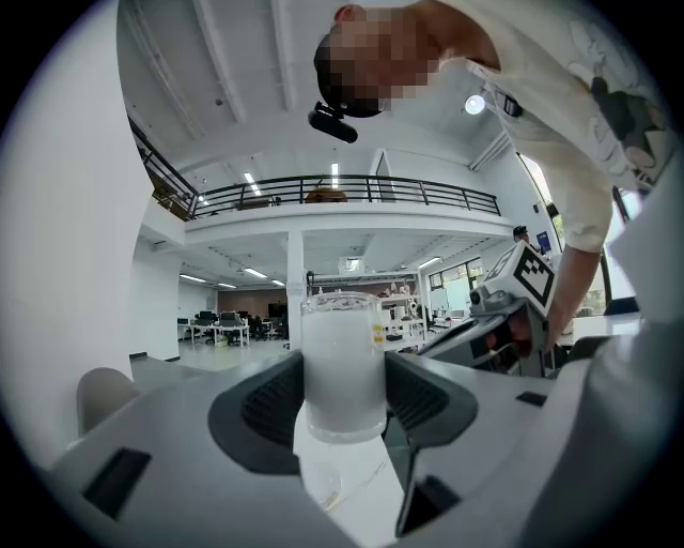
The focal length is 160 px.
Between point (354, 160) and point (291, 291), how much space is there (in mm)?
4930

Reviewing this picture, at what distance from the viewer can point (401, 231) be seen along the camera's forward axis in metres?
2.837

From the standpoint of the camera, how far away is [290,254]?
8.215 ft

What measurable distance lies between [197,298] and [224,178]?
4824mm

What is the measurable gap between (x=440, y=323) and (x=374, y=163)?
6.394 meters

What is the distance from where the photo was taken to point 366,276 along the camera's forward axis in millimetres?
2638

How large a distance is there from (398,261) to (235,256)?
5175mm

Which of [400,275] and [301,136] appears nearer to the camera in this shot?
[400,275]

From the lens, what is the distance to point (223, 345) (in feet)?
16.031

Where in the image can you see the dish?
(322,491)

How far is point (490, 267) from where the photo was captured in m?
3.933

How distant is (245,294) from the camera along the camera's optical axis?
664.0cm

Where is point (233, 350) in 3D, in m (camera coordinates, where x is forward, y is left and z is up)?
(4.292, 3.464, -2.388)

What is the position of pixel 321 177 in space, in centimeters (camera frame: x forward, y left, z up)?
(302.1, 44.9, 201.9)

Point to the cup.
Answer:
[342,367]

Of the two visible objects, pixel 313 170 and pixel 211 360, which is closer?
pixel 211 360

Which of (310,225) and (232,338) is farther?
(232,338)

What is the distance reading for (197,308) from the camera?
5.186 m

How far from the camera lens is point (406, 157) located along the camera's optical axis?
3.537m
